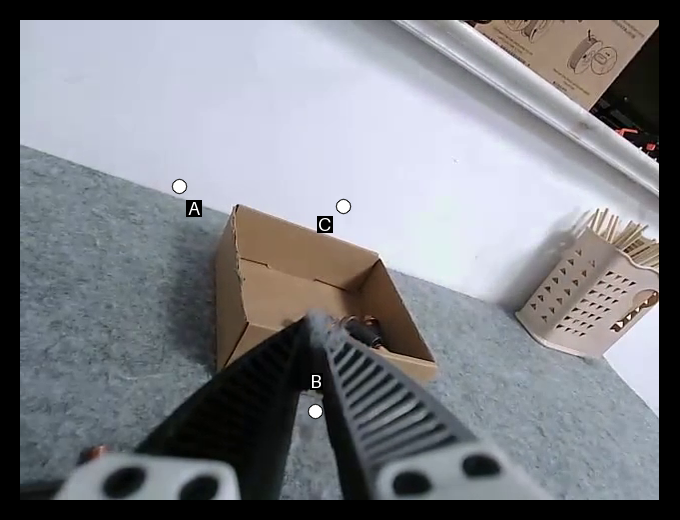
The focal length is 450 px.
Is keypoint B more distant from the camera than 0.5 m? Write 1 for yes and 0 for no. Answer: 0
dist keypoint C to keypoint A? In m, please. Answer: 0.174 m
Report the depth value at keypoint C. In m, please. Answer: 0.508 m
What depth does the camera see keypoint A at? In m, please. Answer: 0.446 m
